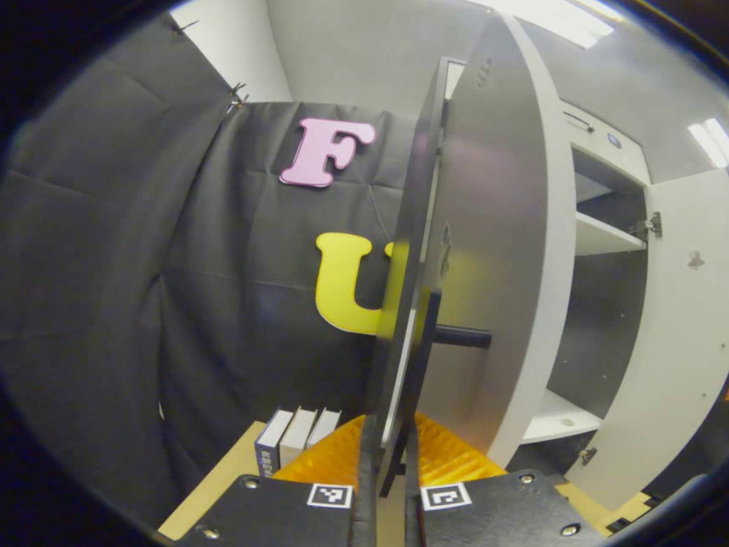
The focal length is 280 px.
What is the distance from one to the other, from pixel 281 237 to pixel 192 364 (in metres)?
0.289

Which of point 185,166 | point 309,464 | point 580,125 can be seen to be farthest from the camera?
point 185,166

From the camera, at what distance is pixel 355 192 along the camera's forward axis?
399 millimetres

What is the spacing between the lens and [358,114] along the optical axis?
418mm

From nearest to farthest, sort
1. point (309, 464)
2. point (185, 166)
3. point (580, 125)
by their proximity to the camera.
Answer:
point (309, 464) < point (580, 125) < point (185, 166)

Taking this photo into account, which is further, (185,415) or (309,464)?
(185,415)

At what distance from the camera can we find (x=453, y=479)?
0.200ft

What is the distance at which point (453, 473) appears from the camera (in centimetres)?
6.5

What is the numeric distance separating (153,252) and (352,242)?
13.11 inches

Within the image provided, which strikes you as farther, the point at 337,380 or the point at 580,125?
the point at 337,380

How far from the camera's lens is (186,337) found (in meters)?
0.376

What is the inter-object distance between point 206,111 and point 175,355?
494 mm

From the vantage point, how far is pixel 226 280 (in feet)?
1.245

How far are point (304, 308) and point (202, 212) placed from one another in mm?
251

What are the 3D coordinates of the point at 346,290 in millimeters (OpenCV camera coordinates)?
(-25, 26, 383)

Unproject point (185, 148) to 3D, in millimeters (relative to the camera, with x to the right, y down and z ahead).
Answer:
(-305, -239, 340)

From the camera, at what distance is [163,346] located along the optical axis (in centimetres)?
37.7

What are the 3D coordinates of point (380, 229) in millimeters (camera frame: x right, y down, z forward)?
(23, -74, 396)

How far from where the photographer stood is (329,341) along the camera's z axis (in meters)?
0.378

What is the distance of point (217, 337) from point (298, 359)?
0.454 ft

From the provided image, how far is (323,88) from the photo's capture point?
103.3cm

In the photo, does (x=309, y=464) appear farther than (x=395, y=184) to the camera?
No

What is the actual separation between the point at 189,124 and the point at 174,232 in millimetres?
218
